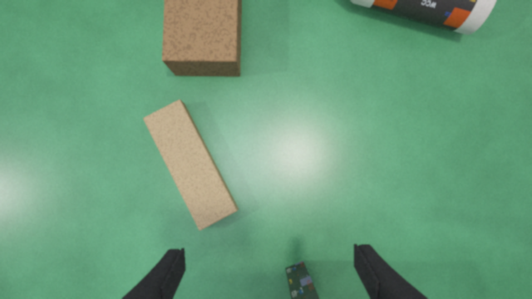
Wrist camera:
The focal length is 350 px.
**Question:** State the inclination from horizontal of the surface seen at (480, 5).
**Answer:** ~34 degrees.

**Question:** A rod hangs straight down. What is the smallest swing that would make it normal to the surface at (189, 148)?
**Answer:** ~0 degrees.

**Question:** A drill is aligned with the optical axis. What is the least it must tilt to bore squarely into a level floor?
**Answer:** ~5 degrees.

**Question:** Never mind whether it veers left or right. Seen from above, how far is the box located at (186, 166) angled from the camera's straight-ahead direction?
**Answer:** ~24 degrees.

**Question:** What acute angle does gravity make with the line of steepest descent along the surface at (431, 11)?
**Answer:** ~23 degrees.

